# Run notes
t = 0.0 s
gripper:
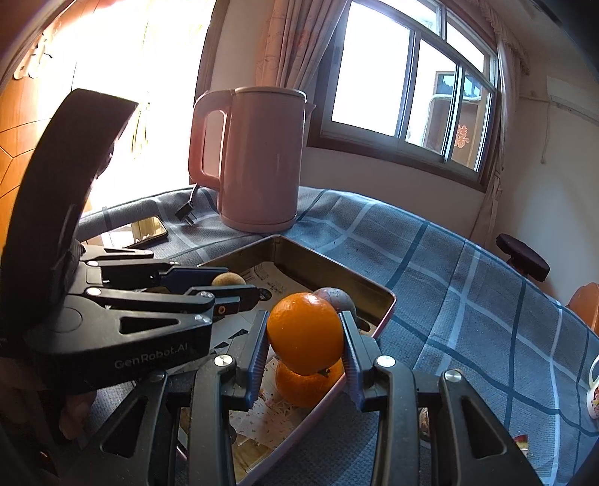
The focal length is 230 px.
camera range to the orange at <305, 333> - 94 mm.
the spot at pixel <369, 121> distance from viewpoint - 1138 mm.
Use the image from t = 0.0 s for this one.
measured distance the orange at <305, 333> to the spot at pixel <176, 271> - 100 mm.
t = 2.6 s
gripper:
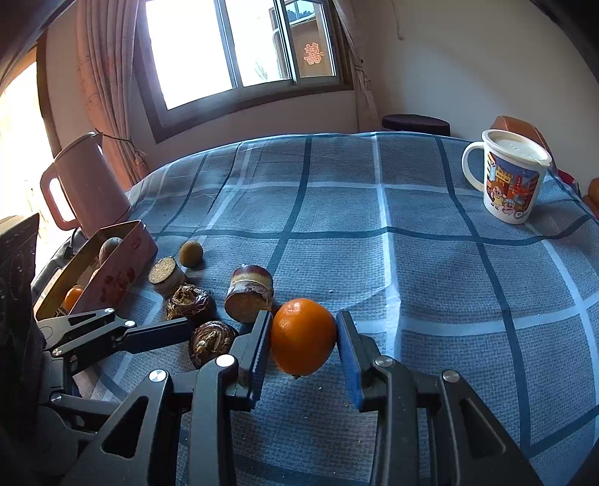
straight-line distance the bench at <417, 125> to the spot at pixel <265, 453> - 1998 mm.
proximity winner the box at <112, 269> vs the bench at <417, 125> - The box.
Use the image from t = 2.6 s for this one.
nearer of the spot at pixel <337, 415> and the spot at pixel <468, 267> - The spot at pixel <337, 415>.
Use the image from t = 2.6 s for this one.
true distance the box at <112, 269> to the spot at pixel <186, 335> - 150 mm.
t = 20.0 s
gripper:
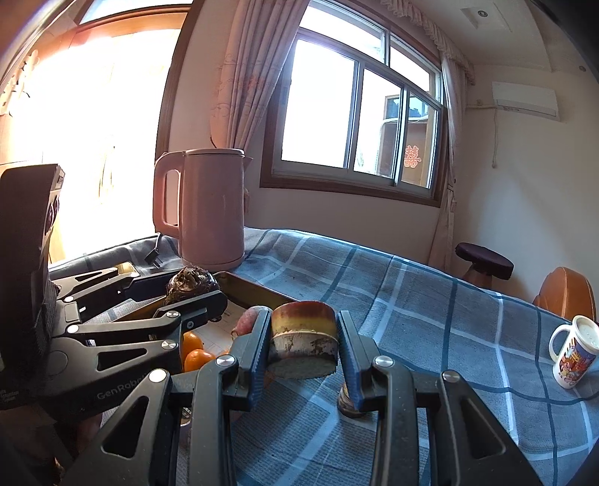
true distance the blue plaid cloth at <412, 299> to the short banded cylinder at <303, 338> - 312 mm.
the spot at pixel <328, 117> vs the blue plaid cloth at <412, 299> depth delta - 927 mm.
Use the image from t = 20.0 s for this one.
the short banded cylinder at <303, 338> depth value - 93 mm.
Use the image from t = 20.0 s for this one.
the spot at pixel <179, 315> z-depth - 112 mm.
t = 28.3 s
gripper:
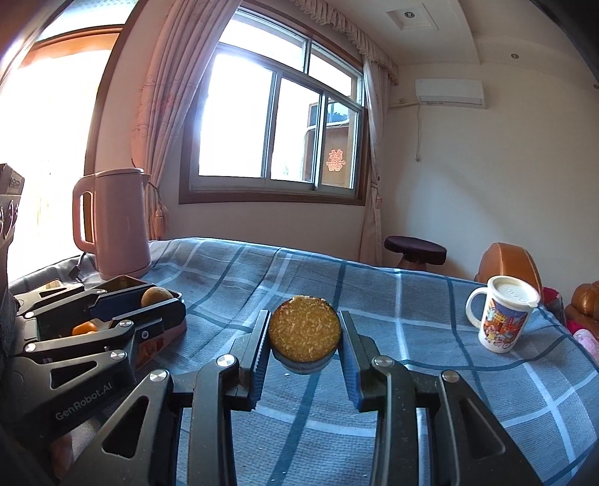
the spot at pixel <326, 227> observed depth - 2000 mm.
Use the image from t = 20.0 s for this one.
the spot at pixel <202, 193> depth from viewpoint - 376 mm.
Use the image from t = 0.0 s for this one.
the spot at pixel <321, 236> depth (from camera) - 363 mm.
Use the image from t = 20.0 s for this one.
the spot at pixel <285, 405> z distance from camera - 181 mm.
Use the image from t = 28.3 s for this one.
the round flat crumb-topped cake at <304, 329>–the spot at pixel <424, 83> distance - 2812 mm.
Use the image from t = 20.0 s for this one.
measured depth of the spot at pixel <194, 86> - 777 mm.
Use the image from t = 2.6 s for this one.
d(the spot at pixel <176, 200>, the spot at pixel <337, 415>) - 406 mm.
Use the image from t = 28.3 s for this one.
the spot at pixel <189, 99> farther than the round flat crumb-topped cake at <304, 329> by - 731 mm.
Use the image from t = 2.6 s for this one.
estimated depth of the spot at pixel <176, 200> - 364 mm.
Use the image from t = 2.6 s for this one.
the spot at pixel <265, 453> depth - 93 mm.
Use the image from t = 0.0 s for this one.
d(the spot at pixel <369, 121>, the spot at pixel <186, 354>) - 1422 mm.
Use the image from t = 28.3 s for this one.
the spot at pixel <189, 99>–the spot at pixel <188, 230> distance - 714 mm.
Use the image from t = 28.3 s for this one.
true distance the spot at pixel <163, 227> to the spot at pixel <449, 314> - 1132 mm.
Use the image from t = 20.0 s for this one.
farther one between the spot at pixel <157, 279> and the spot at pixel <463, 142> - The spot at pixel <463, 142>.
